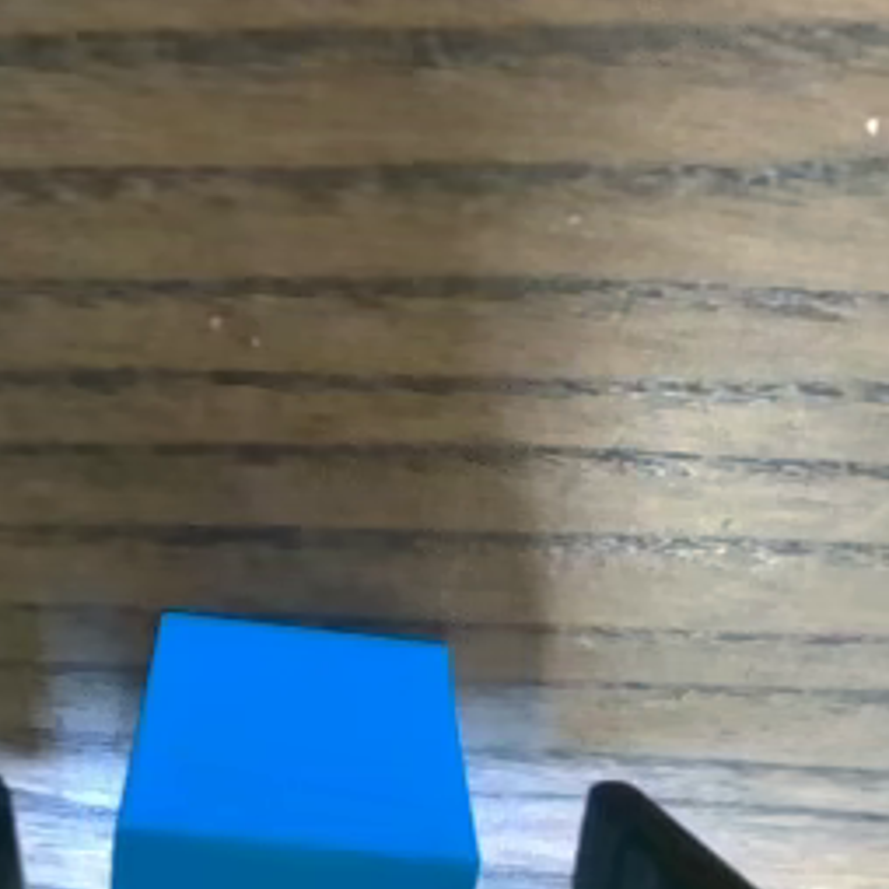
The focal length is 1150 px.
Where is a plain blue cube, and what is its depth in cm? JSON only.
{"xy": [295, 852], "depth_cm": 7.8}
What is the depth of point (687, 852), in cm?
7.6
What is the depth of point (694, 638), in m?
0.103
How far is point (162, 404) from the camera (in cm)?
9.2
